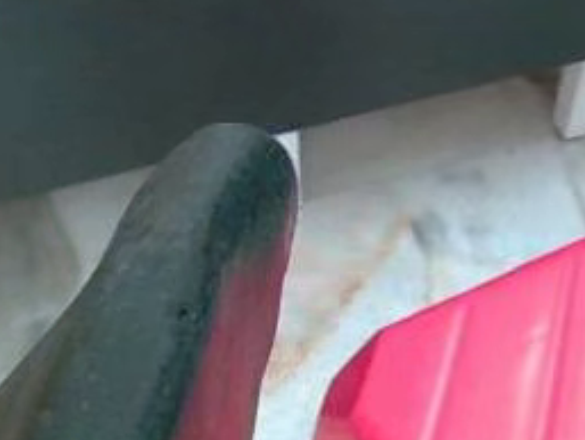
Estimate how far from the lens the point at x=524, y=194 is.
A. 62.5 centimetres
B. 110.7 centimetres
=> B
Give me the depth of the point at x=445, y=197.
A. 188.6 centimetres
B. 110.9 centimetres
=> B
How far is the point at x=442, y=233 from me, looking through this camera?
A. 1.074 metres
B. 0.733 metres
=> A
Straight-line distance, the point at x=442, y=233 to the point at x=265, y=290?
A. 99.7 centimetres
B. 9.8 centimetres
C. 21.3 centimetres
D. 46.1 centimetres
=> A
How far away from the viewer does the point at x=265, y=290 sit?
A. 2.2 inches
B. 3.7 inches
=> B
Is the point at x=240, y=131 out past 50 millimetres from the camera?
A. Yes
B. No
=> A
